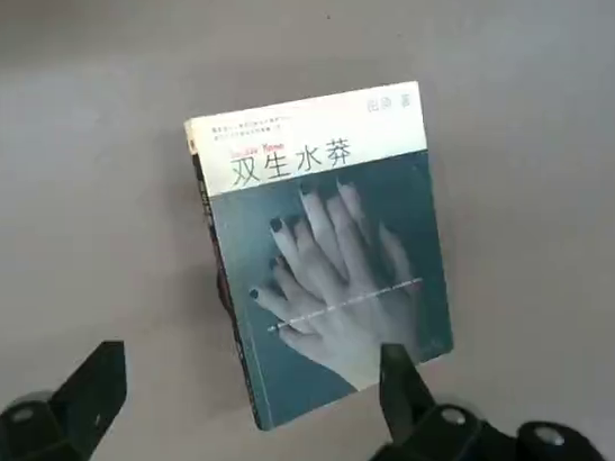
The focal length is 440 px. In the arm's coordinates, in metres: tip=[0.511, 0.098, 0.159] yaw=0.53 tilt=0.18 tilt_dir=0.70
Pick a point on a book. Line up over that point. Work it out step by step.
Book: pixel (320, 249)
Going straight down, the gripper lands at: (234, 268)
Offset right in the image: about 0.061 m
Offset up in the image: about 0.007 m
Image right, in the arm's axes = (cos(yaw), sin(yaw)) = (cos(0.53), sin(0.53)) = (0.863, 0.506)
Image up, in the arm's axes = (-sin(yaw), cos(yaw)) = (-0.506, 0.863)
Move = offset right * image right + offset up * image up = 0.061 * (0.863, 0.506) + 0.007 * (-0.506, 0.863) = (0.049, 0.037) m
New position = tip + move = (0.511, 0.098) + (0.049, 0.037) = (0.560, 0.135) m
Length of the move = sqrt(0.049^2 + 0.037^2) = 0.061 m
Lined up before moving (within 0.02 m)? 0.061 >= 0.02, so no
